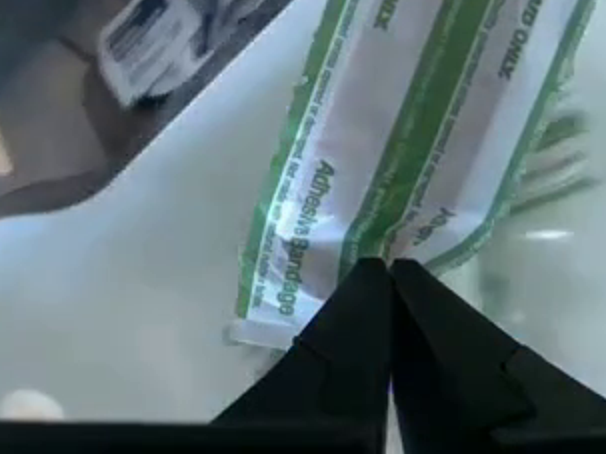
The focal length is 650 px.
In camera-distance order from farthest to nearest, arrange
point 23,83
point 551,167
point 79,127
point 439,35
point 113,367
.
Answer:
point 23,83 → point 79,127 → point 113,367 → point 551,167 → point 439,35

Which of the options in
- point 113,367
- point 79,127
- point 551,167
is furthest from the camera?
point 79,127

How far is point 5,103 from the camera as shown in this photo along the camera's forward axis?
342 mm

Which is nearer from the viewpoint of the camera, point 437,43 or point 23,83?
point 437,43

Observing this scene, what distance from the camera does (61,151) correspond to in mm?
302

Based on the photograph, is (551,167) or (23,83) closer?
(551,167)

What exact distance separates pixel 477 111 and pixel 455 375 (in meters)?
0.05

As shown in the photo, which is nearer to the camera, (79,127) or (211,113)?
(211,113)

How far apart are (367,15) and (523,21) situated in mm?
25

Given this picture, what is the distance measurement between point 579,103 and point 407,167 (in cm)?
8.7

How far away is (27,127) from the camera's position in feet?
1.06

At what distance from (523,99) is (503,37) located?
1.1 centimetres

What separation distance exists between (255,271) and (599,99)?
0.11m

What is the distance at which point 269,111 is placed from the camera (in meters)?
0.19

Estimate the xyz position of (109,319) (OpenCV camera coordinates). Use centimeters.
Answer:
(-6.3, 3.0, 21.7)

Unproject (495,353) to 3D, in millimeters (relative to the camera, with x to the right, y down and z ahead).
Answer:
(22, 14, 73)

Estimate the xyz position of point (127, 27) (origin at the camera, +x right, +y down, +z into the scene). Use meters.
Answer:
(-0.078, -0.090, 0.289)

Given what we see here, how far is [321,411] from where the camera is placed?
0.199 ft

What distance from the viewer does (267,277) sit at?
11.7 centimetres

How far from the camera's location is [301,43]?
17.2cm

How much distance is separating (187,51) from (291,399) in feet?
0.73

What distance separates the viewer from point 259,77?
0.578ft

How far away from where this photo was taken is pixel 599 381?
14.9 cm
